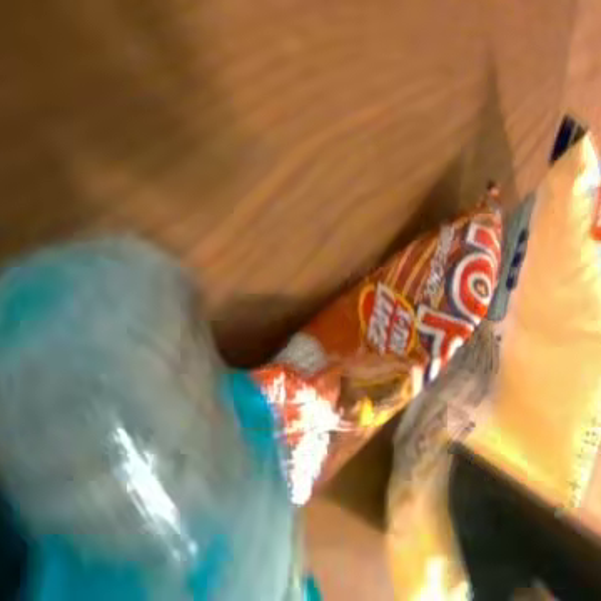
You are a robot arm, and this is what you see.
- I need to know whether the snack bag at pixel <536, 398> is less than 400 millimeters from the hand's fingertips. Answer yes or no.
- yes
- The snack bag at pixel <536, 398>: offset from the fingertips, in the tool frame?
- right: 127 millimeters; down: 59 millimeters; forward: 115 millimeters
